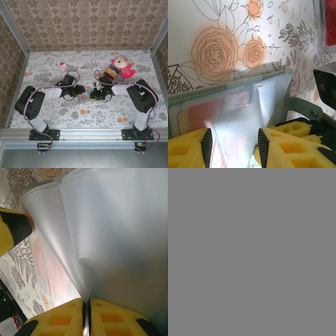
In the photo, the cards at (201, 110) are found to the left of the gripper.
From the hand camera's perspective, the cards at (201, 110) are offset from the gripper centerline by 0.012 m up.
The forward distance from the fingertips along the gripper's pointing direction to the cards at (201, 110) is 0.011 m.
